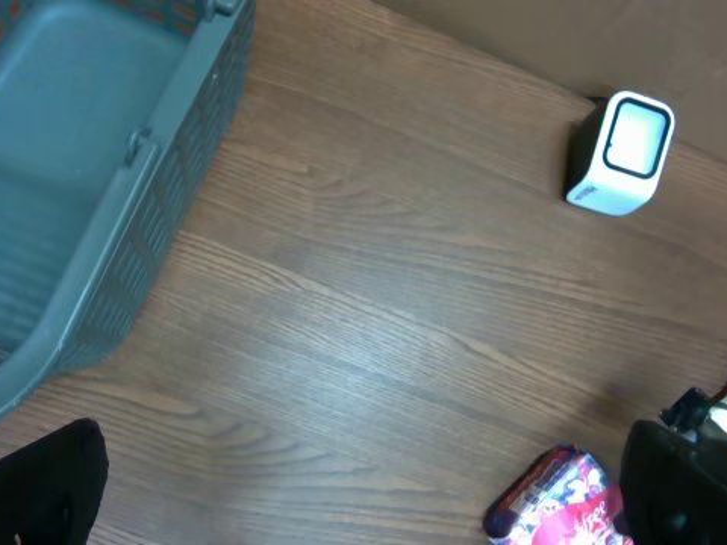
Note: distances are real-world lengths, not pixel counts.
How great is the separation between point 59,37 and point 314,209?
0.32 m

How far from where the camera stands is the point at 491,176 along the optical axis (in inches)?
24.00

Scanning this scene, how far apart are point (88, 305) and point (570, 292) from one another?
1.737ft

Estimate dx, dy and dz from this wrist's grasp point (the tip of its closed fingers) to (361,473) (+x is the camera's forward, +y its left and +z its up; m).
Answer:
(0.399, 0.000, -0.168)

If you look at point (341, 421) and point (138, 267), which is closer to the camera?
point (138, 267)

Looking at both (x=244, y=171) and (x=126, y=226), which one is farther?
(x=244, y=171)

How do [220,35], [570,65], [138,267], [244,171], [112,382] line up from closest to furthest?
[220,35], [138,267], [112,382], [244,171], [570,65]

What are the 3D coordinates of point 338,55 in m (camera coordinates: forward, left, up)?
(0.602, 0.031, 0.266)

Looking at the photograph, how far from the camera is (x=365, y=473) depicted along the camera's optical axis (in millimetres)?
495

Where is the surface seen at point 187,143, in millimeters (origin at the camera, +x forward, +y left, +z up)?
(293, 106, 78)

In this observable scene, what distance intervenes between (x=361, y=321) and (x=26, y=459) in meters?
0.46

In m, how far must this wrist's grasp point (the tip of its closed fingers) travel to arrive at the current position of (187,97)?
0.22

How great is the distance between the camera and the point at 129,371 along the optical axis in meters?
0.47

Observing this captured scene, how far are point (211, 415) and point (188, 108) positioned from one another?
32.1 centimetres

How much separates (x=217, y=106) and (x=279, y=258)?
20.8cm

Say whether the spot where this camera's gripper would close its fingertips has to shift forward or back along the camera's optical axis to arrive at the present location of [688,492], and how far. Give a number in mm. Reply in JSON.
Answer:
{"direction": "back", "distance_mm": 24}

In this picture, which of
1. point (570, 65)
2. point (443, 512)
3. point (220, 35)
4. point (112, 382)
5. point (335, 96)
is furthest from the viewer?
point (570, 65)

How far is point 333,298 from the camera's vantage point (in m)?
0.53

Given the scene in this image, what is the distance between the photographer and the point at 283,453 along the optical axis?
0.48 metres

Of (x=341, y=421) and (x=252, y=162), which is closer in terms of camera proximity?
(x=341, y=421)

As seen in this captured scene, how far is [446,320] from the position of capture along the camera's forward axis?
55.2 centimetres

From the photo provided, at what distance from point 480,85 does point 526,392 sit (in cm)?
38.8

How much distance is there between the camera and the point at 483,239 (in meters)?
0.59

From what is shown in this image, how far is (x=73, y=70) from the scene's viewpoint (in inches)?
19.82

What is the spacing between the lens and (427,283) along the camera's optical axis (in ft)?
1.83

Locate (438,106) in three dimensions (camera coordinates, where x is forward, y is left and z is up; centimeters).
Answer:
(61.6, -9.3, 20.7)

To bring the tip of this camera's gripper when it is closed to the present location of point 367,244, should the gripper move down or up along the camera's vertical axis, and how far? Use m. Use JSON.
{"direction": "up", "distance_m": 0.065}
